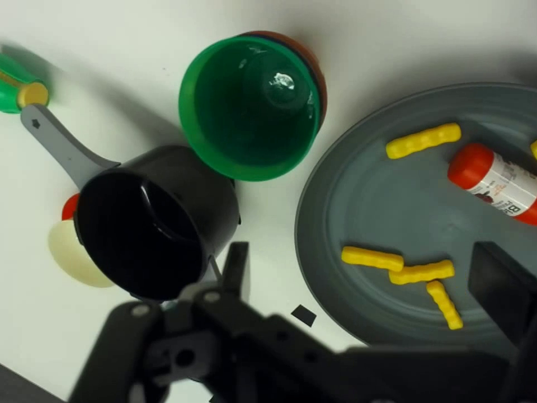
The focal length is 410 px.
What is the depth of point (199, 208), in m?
0.304
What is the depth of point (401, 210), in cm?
34.1
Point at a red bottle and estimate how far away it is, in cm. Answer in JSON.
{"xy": [523, 193], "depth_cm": 28.1}
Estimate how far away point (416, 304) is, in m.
0.367
